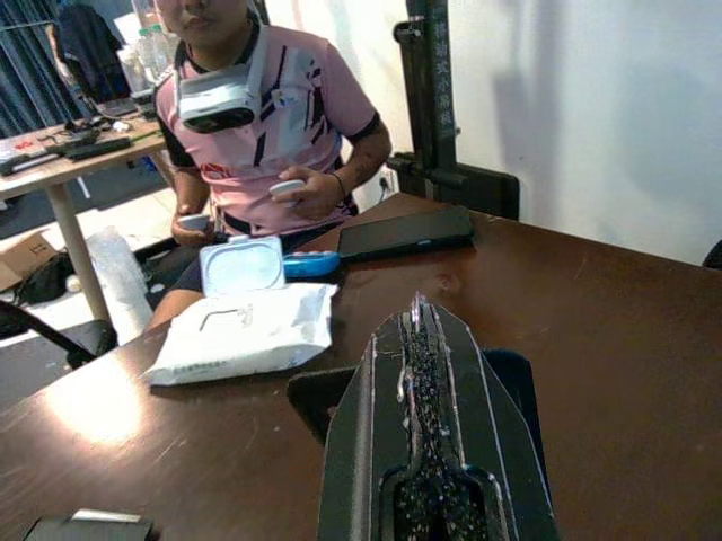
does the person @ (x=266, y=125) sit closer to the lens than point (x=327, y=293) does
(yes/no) No.
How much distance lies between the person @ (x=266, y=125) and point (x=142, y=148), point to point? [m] That's roughly 0.367 m.
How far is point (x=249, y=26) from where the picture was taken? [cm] Point (x=249, y=26) sits about 83.6 cm away.
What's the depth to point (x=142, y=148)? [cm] I'd say 104.1 cm.
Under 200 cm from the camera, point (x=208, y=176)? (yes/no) Yes.
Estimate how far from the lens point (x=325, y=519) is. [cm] I'd say 6.2 cm.
